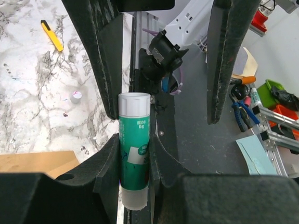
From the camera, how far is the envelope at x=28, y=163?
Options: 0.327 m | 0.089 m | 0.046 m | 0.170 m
0.327 m
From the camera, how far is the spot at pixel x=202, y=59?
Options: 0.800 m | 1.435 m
0.800 m
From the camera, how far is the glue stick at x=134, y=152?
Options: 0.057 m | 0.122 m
0.122 m
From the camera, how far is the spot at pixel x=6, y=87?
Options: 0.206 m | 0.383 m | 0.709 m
0.383 m
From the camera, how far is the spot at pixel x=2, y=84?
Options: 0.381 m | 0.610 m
0.381 m
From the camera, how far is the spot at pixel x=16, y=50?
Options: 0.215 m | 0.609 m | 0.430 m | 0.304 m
0.430 m
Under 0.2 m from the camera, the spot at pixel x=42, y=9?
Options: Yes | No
No
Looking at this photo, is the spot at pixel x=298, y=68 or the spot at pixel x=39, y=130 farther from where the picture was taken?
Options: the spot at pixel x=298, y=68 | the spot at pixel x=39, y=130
the spot at pixel x=298, y=68
